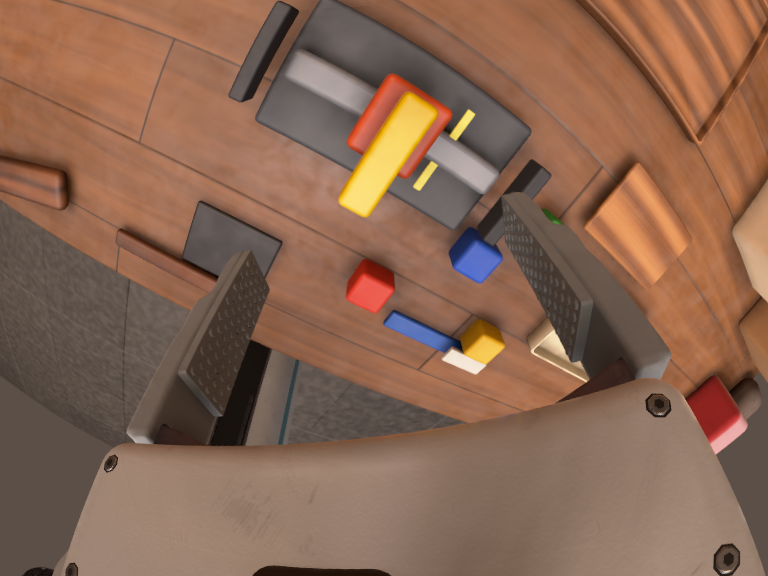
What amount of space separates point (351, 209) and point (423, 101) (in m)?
0.096

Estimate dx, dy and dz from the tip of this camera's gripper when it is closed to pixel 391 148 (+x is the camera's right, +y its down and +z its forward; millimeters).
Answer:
(8, -80, 94)

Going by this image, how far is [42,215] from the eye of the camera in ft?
1.201

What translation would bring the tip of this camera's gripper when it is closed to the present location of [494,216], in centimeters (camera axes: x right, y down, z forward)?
(10.7, -5.0, 17.9)

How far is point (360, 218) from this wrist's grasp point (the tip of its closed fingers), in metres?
0.259

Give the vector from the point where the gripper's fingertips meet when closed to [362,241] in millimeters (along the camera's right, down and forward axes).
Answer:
(-22, -36, 268)

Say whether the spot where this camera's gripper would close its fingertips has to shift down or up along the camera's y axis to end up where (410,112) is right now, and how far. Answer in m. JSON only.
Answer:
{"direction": "up", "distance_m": 0.101}

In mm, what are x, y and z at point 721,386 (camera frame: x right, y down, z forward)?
(817, 239, 572)

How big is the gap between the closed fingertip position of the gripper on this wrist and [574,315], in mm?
85

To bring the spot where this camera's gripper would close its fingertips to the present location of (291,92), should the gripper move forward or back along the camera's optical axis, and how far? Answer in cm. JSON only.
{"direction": "forward", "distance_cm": 14.4}

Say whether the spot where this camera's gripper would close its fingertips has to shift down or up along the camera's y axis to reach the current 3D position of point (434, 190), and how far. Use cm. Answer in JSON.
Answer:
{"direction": "up", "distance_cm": 8.0}

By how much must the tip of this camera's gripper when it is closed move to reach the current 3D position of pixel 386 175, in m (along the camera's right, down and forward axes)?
(0.005, -0.063, 0.105)

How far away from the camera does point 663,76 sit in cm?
27.4

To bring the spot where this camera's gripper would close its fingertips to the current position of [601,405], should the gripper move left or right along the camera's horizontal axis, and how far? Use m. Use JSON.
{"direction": "right", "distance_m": 0.033}

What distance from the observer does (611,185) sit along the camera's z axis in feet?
1.201

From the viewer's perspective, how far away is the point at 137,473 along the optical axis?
48 millimetres

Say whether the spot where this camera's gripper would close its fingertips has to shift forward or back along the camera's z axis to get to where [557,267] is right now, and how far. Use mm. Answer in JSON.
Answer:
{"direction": "back", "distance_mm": 56}

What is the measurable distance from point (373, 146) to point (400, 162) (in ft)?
0.074

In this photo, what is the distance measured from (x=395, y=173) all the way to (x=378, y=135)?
1.20 inches

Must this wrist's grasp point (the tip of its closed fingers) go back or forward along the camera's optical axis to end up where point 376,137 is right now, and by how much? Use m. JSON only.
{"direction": "forward", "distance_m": 0.093}
